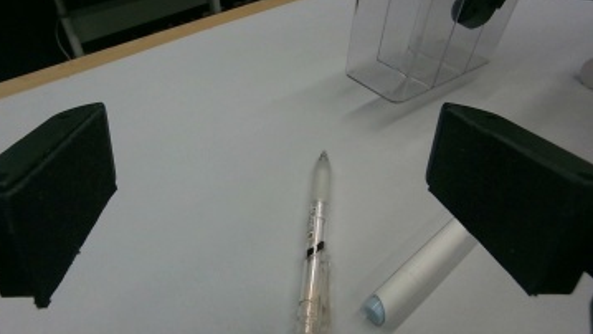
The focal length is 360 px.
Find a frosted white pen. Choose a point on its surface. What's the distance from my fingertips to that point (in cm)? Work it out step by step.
Where the fingertips would meet: pixel (278, 142), depth: about 11.2 cm
Frosted white pen: pixel (410, 285), depth: about 18.3 cm
Forward = object depth - fingertip depth = 18.3 - 11.2 = 7.1 cm
Right of the fingertips: about 7.5 cm
Down from the fingertips: about 7.5 cm
Total distance = sqrt(forward^2 + right^2 + down^2) = sqrt(7.1^2 + 7.5^2 + 7.5^2) = 12.8 cm
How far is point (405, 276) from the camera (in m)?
0.186
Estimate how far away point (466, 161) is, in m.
0.082
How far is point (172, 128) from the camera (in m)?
0.330
